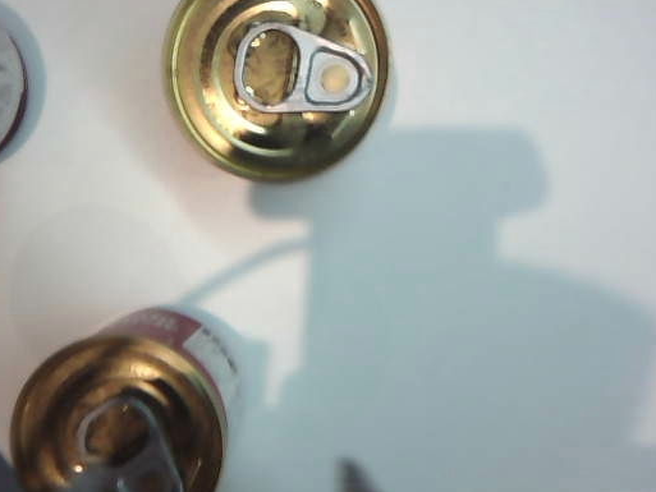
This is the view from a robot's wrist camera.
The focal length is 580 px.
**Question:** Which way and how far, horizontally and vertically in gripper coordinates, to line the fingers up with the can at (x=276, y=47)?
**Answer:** right: 0.007m, up: 0.048m

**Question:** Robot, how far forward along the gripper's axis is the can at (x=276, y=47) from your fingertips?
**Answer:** 0.082m

